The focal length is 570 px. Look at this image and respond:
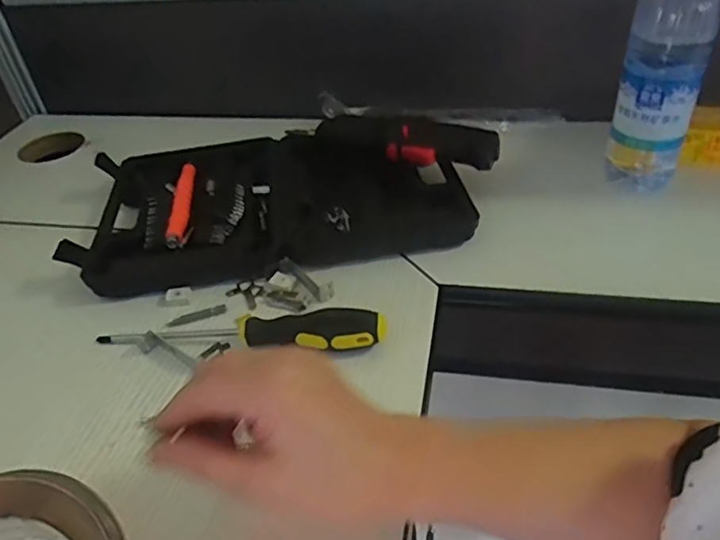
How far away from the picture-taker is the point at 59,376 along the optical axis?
0.433m

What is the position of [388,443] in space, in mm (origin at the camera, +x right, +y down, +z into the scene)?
(13, 79, 261)

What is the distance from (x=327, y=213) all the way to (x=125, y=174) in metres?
0.232

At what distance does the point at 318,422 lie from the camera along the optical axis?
9.78 inches

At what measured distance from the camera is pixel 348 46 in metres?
0.702

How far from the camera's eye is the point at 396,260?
501mm

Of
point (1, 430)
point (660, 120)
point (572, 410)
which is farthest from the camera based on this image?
point (572, 410)

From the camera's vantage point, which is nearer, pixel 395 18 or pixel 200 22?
pixel 395 18

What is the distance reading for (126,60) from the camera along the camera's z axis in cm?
76.9

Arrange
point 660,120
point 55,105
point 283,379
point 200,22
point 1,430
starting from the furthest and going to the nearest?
point 55,105, point 200,22, point 660,120, point 1,430, point 283,379

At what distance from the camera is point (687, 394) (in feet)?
1.778

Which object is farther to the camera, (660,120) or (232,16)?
(232,16)

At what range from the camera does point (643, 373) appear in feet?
1.764

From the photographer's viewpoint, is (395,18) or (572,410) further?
(395,18)

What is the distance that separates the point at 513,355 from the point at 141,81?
61.2 cm

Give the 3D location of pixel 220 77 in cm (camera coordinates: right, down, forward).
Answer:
(-18.9, -26.0, 77.5)

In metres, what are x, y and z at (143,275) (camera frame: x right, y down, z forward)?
(-0.184, 0.005, 0.486)

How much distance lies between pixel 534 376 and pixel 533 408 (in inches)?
1.25

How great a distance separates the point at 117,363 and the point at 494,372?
0.351m

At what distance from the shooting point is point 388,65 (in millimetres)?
713

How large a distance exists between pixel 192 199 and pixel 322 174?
130 millimetres

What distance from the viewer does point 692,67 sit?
1.521 feet

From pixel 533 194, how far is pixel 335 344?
268 millimetres
